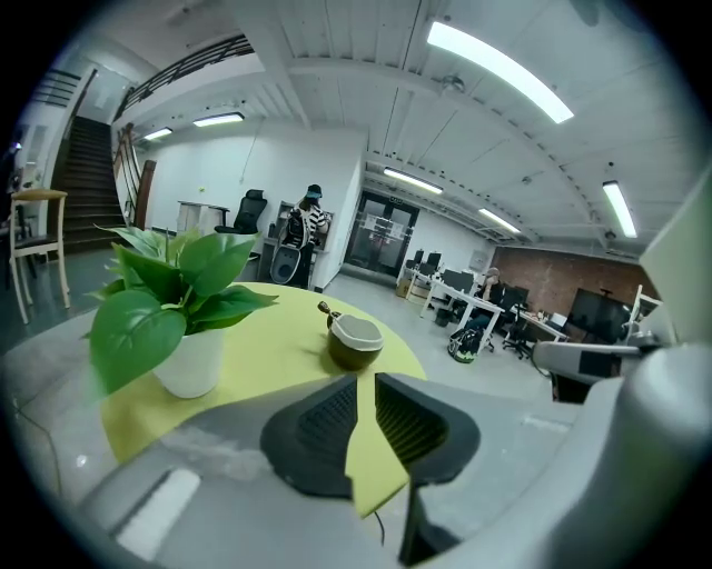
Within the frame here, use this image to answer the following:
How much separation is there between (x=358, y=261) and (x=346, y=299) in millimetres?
1996

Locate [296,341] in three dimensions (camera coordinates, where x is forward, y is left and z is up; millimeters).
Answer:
(303, 120, -105)

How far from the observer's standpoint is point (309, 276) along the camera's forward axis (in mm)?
2185

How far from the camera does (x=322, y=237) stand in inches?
94.72

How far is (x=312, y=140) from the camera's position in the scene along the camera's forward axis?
209.5cm

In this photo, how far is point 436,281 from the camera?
101.68 inches

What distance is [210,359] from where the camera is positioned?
12.5cm

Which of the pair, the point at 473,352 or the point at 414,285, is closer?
the point at 473,352

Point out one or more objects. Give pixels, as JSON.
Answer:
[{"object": "cup", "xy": [354, 340]}]

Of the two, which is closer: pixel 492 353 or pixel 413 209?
pixel 492 353

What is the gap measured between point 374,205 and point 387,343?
444.4 centimetres

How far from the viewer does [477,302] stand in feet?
5.630

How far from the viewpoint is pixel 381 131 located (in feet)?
6.640

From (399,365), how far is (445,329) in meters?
2.720

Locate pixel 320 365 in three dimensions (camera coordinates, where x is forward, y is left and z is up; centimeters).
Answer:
(26.3, 6.4, -13.1)

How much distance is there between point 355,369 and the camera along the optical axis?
27.1 cm

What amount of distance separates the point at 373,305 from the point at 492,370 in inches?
77.55

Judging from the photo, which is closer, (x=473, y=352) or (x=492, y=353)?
(x=473, y=352)
